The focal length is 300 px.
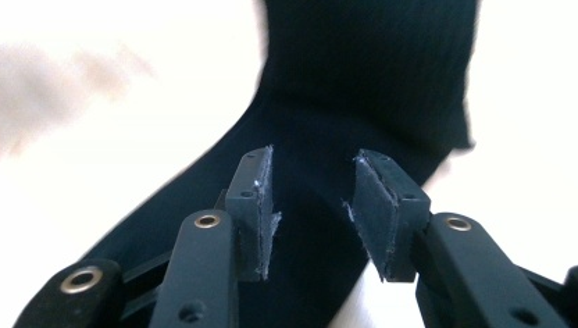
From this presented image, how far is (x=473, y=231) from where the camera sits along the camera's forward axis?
0.061m

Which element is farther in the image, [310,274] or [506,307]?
[310,274]

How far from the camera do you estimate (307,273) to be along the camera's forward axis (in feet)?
0.356

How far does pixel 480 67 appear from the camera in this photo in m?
0.179

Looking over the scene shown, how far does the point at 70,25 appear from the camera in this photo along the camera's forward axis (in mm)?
209

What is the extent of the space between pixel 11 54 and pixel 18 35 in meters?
0.020

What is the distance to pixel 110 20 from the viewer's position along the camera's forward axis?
0.212m

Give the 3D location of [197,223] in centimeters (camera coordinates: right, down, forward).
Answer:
(-1.9, 1.2, 6.4)

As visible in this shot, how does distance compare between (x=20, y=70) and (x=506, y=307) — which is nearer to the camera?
(x=506, y=307)

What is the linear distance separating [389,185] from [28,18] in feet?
0.897

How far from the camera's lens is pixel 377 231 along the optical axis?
7.6 cm

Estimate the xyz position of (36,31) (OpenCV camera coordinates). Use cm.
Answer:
(-17.3, -9.1, 20.6)

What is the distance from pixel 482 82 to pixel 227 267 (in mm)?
183

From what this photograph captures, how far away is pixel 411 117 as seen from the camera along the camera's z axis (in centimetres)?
13.4

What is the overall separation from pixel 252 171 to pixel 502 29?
213mm

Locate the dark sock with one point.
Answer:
[371, 66]

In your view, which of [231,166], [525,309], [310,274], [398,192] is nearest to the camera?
[525,309]

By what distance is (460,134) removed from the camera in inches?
5.27
